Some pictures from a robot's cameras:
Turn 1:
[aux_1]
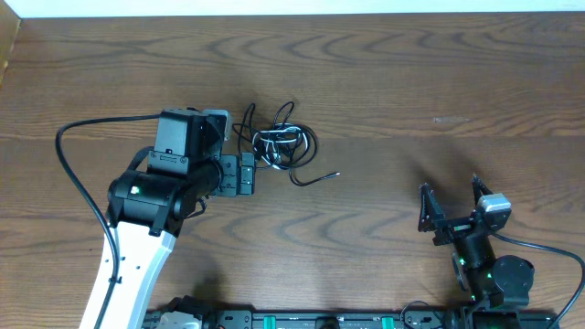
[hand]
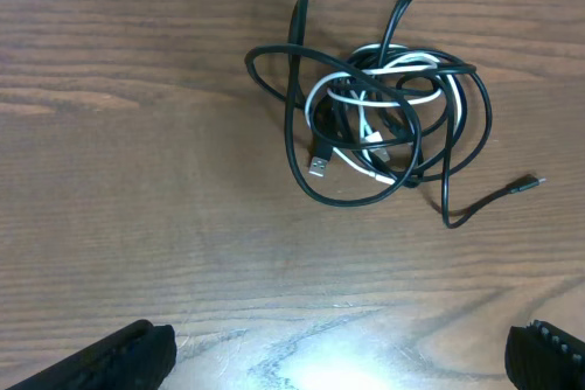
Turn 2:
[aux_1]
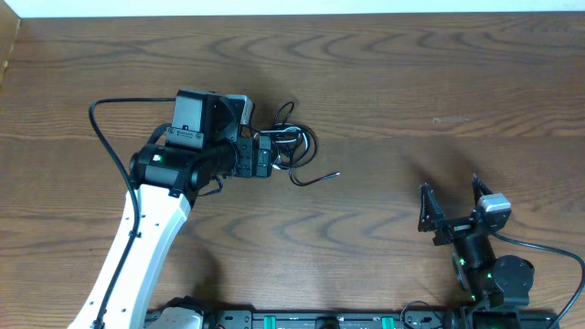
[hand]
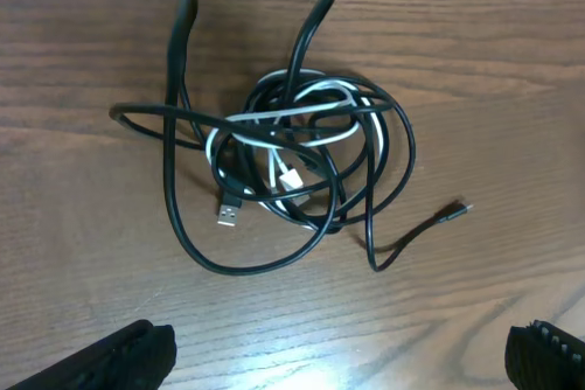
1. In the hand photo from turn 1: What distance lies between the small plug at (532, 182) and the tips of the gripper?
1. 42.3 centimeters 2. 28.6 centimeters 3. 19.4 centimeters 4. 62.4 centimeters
2. 28.6 centimeters
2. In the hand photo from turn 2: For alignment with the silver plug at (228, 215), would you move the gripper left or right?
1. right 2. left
2. left
